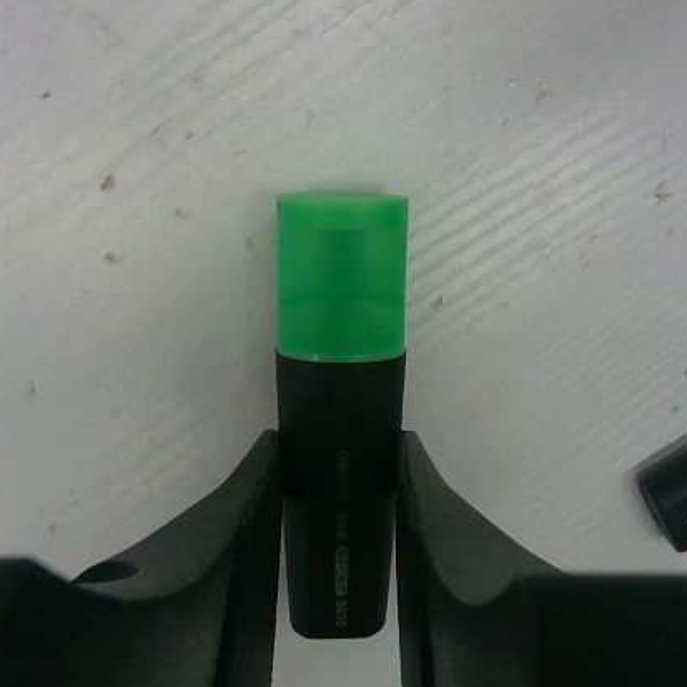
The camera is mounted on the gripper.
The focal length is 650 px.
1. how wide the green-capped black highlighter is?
26 mm
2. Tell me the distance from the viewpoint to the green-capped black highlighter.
123 mm
